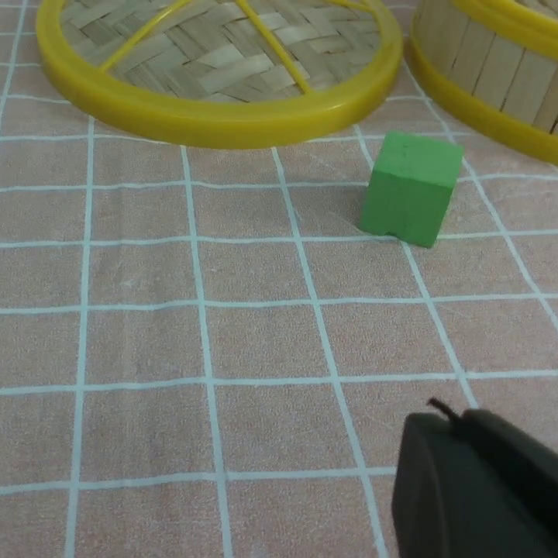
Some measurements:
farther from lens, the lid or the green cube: lid
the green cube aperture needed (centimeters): 3.4
